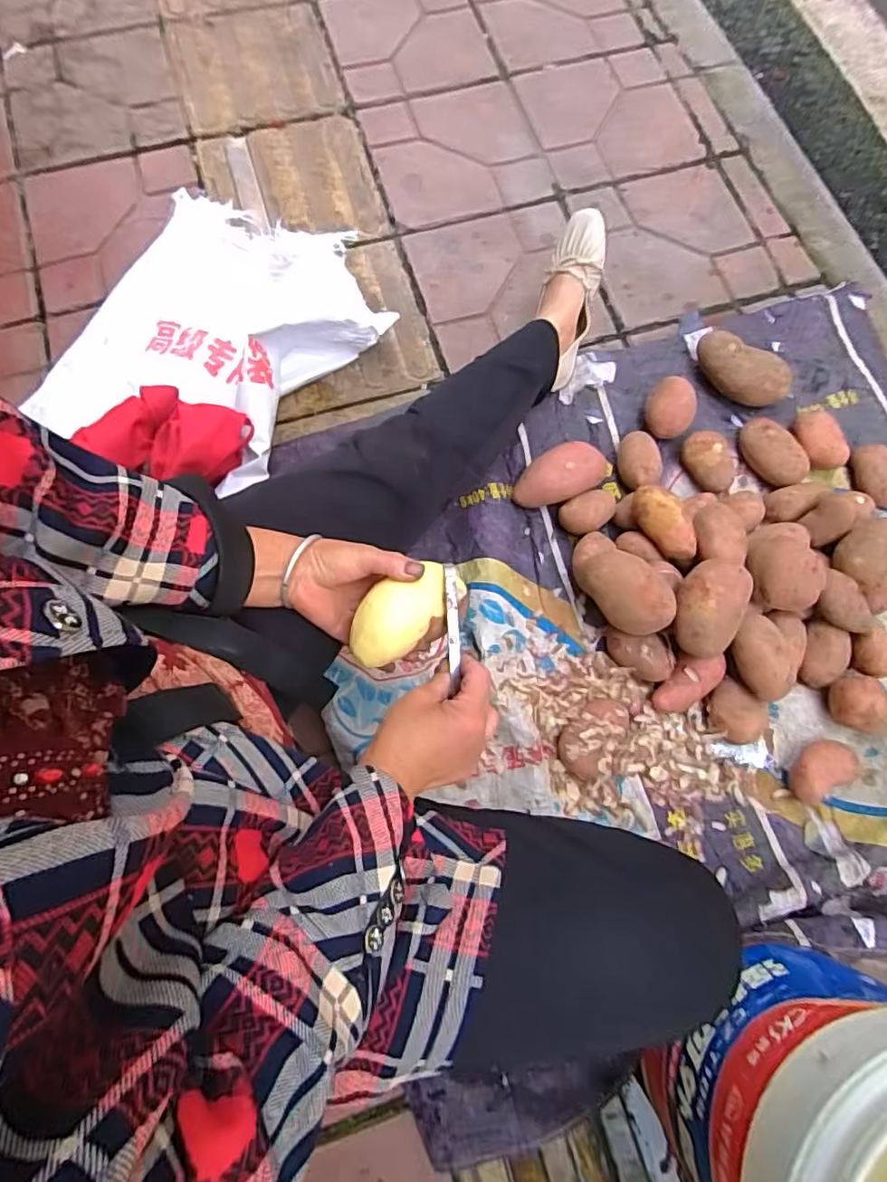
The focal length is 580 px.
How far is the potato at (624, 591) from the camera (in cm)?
75.9
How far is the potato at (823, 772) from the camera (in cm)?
74.0
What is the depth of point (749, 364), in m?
0.862
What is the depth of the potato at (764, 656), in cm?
74.2
